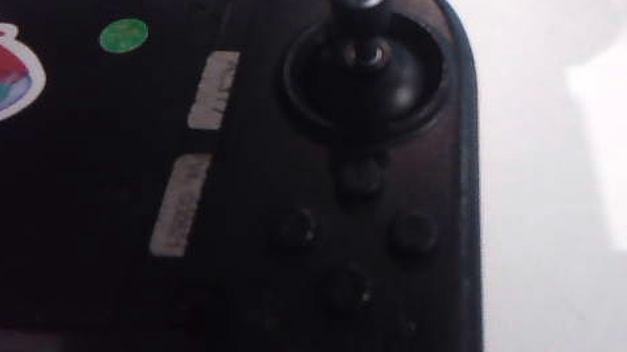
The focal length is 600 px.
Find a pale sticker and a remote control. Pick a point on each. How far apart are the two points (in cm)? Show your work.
Pale sticker: at (171, 236), depth ≈ 10.0 cm
Remote control: at (226, 172), depth ≈ 9.7 cm
Difference across the image ≈ 1.5 cm
Depth difference = 10.0 − 9.7 = 0.3 cm
Total distance = √(difference across the image² + depth difference²) = √(1.5² + 0.3²) = 1.5 cm
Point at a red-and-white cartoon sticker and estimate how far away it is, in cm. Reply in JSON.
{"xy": [8, 76], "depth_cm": 12.1}
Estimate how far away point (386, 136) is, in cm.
9.7
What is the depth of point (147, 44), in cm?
12.5
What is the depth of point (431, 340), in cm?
8.1
